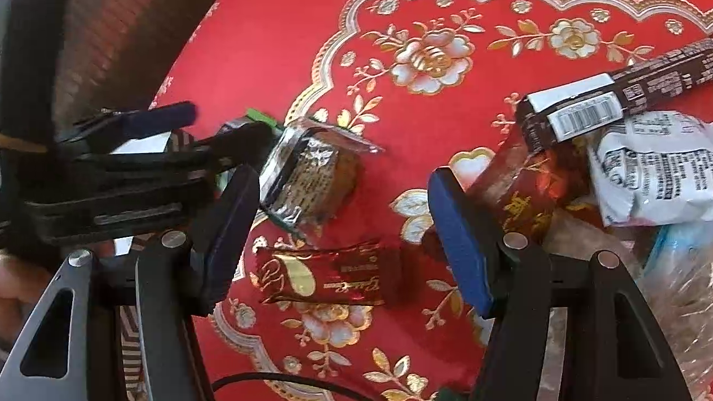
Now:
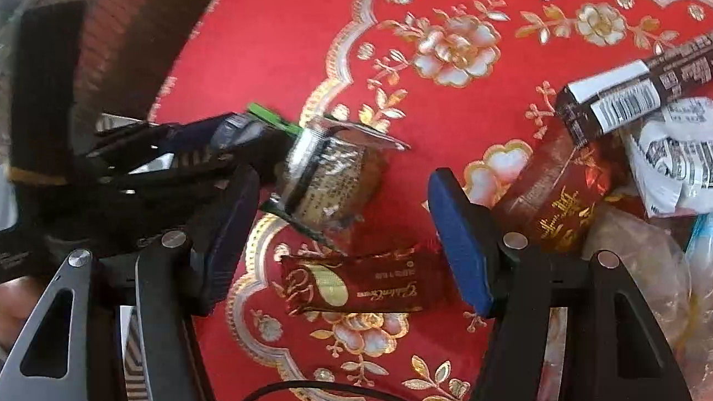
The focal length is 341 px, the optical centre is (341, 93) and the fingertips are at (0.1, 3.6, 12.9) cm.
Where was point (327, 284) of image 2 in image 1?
[297, 275]
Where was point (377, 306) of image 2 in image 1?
[342, 298]
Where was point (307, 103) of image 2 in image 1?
[291, 105]
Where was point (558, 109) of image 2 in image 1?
[518, 118]
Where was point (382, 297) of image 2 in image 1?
[347, 290]
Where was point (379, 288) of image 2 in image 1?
[344, 280]
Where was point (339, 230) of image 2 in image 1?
[312, 224]
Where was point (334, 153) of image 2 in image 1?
[312, 152]
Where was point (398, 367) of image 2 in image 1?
[360, 358]
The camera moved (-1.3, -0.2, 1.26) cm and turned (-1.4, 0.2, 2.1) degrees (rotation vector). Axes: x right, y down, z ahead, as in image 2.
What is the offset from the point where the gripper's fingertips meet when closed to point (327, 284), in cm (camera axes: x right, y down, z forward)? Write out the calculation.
In image 1: (297, 275)
Lens distortion: too large to triangulate
Estimated depth ≈ 14.4 cm
Right of the camera ≈ -0.7 cm
Down from the camera ≈ 9.1 cm
Offset = (right, down, depth) - fingertips = (-0.7, 9.1, 14.4) - (0.1, 3.6, 12.9) = (-0.8, 5.5, 1.5) cm
Would the fingertips close on that exact spot? no
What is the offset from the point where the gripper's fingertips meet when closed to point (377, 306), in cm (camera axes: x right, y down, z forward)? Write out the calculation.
In image 1: (342, 298)
Lens distortion: too large to triangulate
Estimated depth ≈ 13.1 cm
Right of the camera ≈ 1.6 cm
Down from the camera ≈ 9.6 cm
Offset = (right, down, depth) - fingertips = (1.6, 9.6, 13.1) - (0.1, 3.6, 12.9) = (1.5, 6.0, 0.2) cm
Would the fingertips close on that exact spot? no
